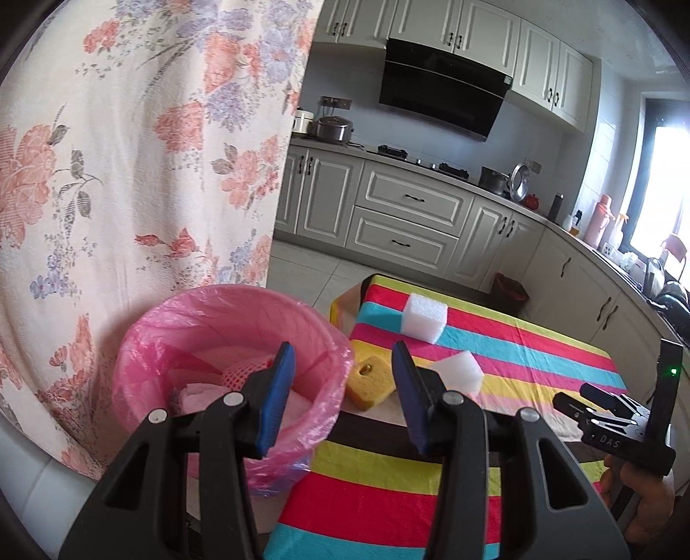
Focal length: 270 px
point (384, 414) distance from viewpoint:
30 centimetres
closest between point (302, 328) and point (330, 473):
Point (330, 473)
depth to point (464, 365):
32 centimetres
point (464, 365)–point (283, 312) distance:
25 centimetres
camera-to-point (379, 64) distance:
160 centimetres
point (201, 367) ↔ point (330, 473) distance:
26 centimetres
